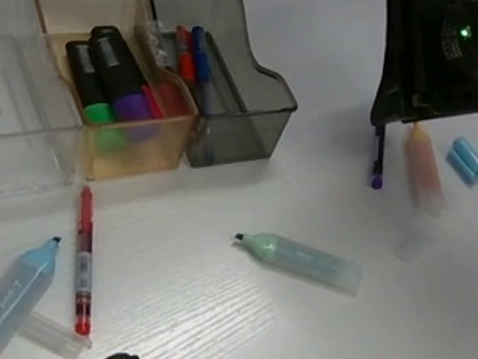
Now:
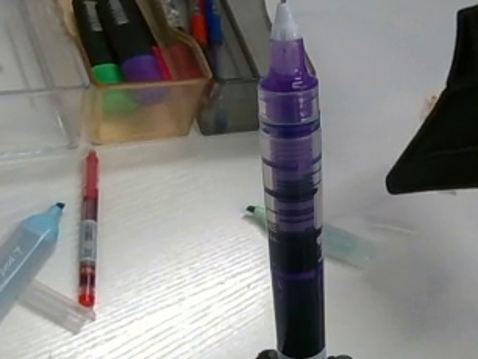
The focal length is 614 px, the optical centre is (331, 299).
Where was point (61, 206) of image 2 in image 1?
[58, 240]
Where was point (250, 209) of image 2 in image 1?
[239, 237]
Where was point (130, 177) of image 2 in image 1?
[123, 210]
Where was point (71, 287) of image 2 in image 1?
[67, 317]
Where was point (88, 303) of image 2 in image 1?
[84, 332]
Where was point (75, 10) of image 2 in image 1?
[69, 53]
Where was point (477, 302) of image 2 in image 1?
[461, 319]
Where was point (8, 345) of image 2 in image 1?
out of view
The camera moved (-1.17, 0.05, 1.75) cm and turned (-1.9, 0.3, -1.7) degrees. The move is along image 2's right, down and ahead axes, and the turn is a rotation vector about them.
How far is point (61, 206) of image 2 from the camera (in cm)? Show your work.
Same point in image 1: (58, 240)
Lens distortion: small
Without the rotation = (58, 240) rotated by (1.9, -0.3, 1.7) degrees = (55, 211)
Shift in x = 55 - 61 = -6 px, too small to triangulate
Depth by eye: about 39.0 cm
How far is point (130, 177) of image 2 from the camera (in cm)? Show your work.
Same point in image 1: (123, 210)
Lens distortion: small
Without the rotation = (123, 210) rotated by (1.9, -0.3, 1.7) degrees = (121, 183)
Shift in x = 121 - 130 = -9 px, too small to triangulate
Depth by eye: about 42.6 cm
